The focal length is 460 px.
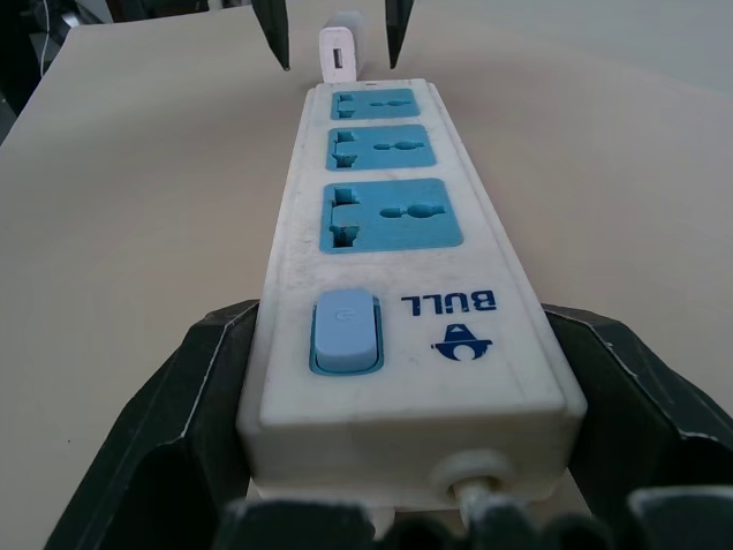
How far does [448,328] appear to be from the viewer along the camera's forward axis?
0.261ft

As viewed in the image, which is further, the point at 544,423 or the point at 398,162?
the point at 398,162

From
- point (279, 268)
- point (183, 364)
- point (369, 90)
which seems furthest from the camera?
point (369, 90)

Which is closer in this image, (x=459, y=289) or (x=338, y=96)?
(x=459, y=289)

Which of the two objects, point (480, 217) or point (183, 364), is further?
point (480, 217)

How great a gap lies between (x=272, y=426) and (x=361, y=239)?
4.8 centimetres

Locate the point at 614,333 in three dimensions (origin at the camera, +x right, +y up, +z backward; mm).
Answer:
(38, -9, -70)

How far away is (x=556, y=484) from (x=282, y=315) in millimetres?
54

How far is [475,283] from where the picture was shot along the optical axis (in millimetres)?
88

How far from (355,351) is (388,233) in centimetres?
3.8

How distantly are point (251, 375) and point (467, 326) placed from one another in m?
0.037

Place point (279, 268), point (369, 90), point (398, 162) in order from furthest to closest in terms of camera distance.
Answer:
1. point (369, 90)
2. point (398, 162)
3. point (279, 268)

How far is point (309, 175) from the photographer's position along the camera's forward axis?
12.9 centimetres

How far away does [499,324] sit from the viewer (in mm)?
79

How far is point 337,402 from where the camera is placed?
0.069m

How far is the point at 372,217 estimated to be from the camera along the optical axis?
0.109 m

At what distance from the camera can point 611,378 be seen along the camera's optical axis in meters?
0.065

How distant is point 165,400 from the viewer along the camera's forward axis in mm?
60

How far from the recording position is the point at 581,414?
68 millimetres

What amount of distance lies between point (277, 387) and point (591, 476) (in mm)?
49

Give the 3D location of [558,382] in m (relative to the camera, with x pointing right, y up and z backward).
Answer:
(0.029, -0.016, -0.070)

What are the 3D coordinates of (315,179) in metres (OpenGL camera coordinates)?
(-0.014, 0.027, -0.127)
